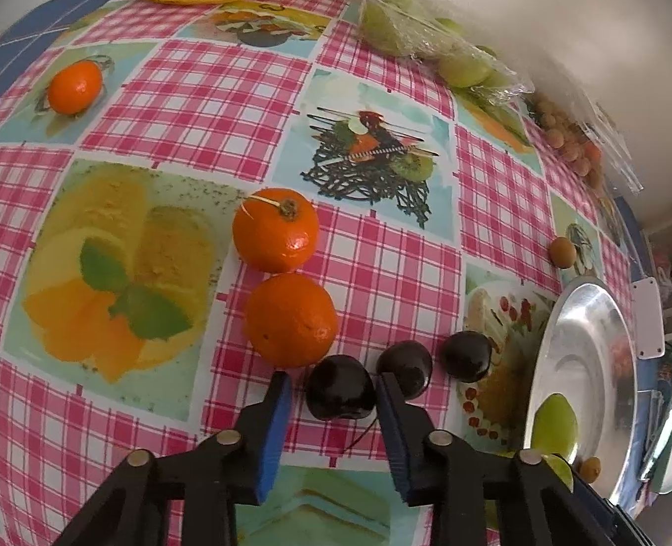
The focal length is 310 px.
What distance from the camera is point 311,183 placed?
0.534 feet

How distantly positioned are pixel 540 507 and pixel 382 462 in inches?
3.84

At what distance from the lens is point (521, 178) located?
0.783 ft

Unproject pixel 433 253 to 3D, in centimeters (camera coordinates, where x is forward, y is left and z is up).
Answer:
(17.4, -5.7, 1.2)

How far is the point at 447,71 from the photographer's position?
0.762 feet

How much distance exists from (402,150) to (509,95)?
162 millimetres

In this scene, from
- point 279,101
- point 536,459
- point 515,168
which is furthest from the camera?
point 515,168

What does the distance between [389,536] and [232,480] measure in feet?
0.381

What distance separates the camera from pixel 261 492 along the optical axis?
2.37 inches

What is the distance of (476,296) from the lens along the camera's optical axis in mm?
176

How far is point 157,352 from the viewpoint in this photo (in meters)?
0.113

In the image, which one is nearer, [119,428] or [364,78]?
[119,428]

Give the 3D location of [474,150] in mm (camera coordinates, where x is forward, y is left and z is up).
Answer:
(223, -116, 105)

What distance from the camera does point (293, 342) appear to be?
108 millimetres

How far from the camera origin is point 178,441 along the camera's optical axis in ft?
0.339

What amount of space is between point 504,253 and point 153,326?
221 mm

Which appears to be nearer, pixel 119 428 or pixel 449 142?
pixel 119 428

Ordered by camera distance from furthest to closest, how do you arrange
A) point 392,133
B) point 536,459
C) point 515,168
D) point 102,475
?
point 515,168, point 392,133, point 102,475, point 536,459

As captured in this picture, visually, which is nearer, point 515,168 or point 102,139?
point 102,139

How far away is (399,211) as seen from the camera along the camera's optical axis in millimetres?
175

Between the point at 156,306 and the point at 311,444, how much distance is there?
0.307 feet

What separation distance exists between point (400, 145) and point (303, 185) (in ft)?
0.268

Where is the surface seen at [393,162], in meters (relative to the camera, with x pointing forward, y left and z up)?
(0.187, -0.037, 0.072)
